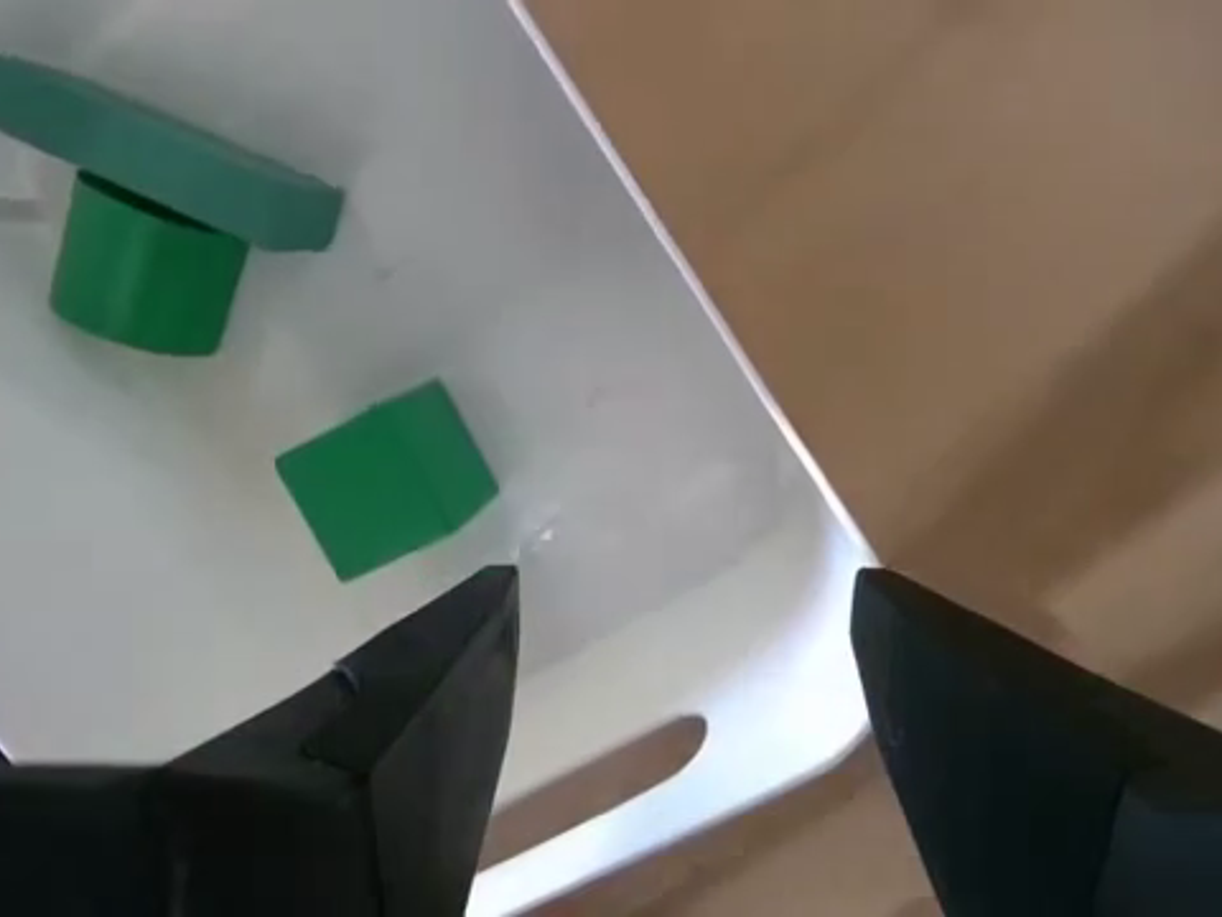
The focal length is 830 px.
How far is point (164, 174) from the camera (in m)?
0.17
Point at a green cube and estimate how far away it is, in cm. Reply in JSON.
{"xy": [390, 477], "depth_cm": 18.4}
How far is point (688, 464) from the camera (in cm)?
19.2
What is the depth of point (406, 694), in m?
0.07
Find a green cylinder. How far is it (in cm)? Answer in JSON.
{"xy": [151, 276], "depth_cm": 18.0}
